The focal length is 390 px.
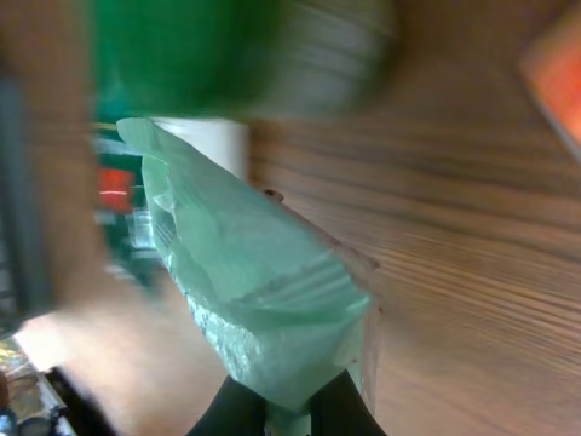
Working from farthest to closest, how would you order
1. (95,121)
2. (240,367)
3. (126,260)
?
(95,121) > (126,260) > (240,367)

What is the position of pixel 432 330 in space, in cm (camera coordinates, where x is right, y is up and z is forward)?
(5.7, -4.5, 15.7)

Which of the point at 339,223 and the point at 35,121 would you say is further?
the point at 35,121

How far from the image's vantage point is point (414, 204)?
155mm

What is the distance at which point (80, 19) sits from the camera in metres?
0.333

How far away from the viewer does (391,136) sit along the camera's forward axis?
0.157 metres

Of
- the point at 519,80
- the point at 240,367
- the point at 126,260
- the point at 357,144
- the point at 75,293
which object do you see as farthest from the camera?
the point at 75,293

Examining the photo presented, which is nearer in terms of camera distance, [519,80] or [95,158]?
[519,80]

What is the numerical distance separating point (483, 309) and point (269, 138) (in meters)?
0.125

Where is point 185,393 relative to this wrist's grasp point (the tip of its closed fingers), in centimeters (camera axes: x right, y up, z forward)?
(-7.9, -10.1, 20.8)

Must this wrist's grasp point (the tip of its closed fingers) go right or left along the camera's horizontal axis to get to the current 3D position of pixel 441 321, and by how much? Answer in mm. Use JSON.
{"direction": "right", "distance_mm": 61}

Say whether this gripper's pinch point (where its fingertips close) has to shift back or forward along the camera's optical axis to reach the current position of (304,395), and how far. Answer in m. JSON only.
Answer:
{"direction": "back", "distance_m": 0.026}

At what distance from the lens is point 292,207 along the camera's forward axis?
0.198m

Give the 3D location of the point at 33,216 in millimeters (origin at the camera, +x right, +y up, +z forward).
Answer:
(-328, 2, 492)

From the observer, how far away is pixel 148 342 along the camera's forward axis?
1.097ft

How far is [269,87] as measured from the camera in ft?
0.379

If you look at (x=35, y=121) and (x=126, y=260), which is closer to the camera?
(x=126, y=260)

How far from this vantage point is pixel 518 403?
0.139m

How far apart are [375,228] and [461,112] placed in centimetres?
5.6

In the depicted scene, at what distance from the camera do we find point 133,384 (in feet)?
1.221

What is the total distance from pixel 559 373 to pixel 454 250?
51mm

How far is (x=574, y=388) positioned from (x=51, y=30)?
1.573ft

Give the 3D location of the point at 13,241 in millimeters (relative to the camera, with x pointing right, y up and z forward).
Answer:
(-342, -29, 475)

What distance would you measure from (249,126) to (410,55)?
0.093 metres

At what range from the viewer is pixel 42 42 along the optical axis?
1.314 ft

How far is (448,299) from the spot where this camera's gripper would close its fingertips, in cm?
8.4

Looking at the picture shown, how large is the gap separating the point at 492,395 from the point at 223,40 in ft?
0.493
